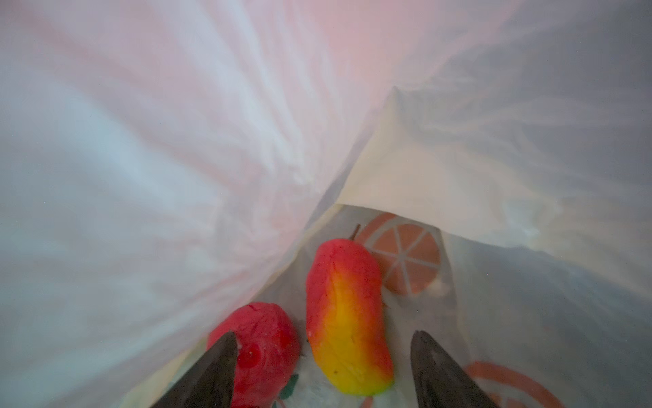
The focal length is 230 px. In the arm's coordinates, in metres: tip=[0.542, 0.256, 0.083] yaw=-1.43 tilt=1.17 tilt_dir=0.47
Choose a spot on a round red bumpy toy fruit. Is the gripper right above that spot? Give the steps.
Round red bumpy toy fruit: pixel (261, 325)
Where the gripper would land: (366, 346)
Offset right in the picture ~ -0.063 m
Offset up in the picture ~ 0.013 m
Picture right, in the arm's axes = (cos(yaw), sin(yaw)) = (cos(-1.43), sin(-1.43)) = (0.140, -0.990)
Picture up, in the arm's axes = (-sin(yaw), cos(yaw)) = (0.990, 0.140)
Move = offset right * picture right + offset up * picture up = -0.063 * (0.140, -0.990) + 0.013 * (0.990, 0.140) = (0.004, 0.064) m
Target = tip + move = (0.542, 0.256) + (0.004, 0.064) = (0.546, 0.320) m
Distance to move = sqrt(0.004**2 + 0.064**2) = 0.064 m
Lined up (within 0.02 m)? 0.064 >= 0.02, so no
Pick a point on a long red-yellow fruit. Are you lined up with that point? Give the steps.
Long red-yellow fruit: pixel (345, 325)
Where the gripper would land: (366, 346)
Offset right in the picture ~ -0.008 m
Offset up in the picture ~ 0.009 m
Picture right, in the arm's axes = (cos(yaw), sin(yaw)) = (cos(-1.43), sin(-1.43)) = (0.140, -0.990)
Picture up, in the arm's axes = (-sin(yaw), cos(yaw)) = (0.990, 0.140)
Move = offset right * picture right + offset up * picture up = -0.008 * (0.140, -0.990) + 0.009 * (0.990, 0.140) = (0.008, 0.009) m
Target = tip + move = (0.542, 0.256) + (0.008, 0.009) = (0.550, 0.265) m
Distance to move = sqrt(0.008**2 + 0.009**2) = 0.012 m
Lined up (within 0.02 m)? 0.012 < 0.02, so yes
